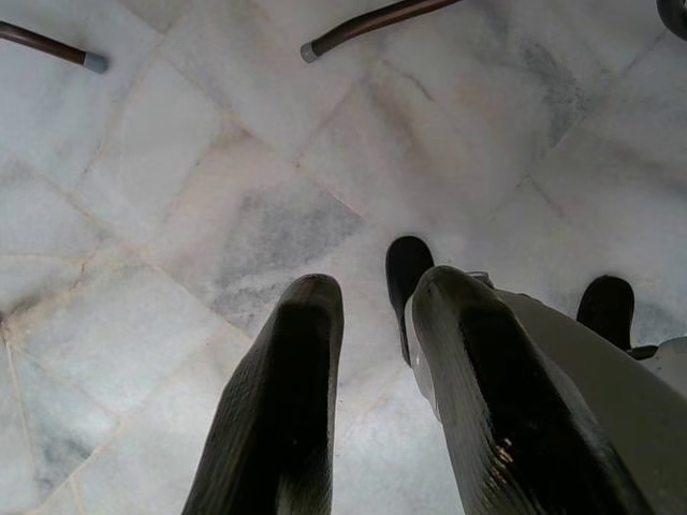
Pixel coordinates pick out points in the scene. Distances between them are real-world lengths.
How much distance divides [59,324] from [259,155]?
42.3cm

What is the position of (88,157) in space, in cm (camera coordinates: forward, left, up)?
(69.2, 41.4, 15.8)

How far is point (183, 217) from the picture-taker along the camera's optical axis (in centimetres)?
68.2

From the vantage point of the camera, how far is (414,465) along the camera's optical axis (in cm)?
67.5

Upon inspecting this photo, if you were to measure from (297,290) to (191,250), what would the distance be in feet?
2.092

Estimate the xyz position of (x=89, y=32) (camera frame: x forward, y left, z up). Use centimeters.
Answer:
(68.7, 40.9, 35.4)

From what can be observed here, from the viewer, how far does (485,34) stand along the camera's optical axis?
2.151ft

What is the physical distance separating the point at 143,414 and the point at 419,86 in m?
0.670

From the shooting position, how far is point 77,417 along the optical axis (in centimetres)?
70.1

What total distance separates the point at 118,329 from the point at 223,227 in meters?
0.237

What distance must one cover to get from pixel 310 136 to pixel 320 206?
107 mm

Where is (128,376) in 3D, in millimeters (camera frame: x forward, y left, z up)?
(694, 351, -191)

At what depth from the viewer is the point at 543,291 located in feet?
2.163

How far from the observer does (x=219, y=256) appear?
2.230 feet

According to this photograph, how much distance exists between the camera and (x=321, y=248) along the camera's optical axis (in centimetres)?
67.0

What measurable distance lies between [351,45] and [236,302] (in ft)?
1.409

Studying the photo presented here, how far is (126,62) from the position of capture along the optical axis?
2.244 feet

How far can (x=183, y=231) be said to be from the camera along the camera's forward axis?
26.87 inches
